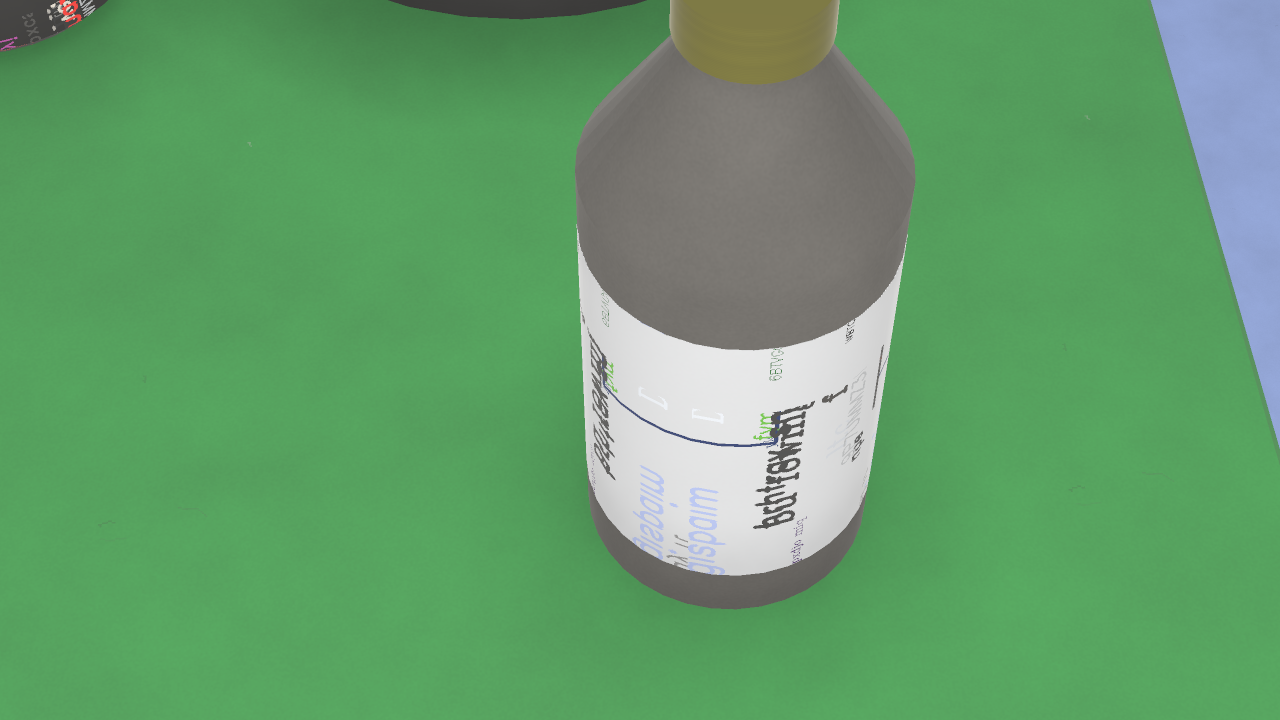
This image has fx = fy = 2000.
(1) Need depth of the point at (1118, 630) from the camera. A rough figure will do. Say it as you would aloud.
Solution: forty-five centimetres
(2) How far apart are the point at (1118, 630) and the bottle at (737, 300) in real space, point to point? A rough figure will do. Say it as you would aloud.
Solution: fourteen centimetres
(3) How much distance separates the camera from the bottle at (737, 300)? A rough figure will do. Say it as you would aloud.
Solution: thirty-seven centimetres
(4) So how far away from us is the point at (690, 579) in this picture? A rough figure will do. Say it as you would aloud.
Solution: forty-five centimetres
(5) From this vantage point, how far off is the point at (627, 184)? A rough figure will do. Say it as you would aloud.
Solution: thirty-seven centimetres
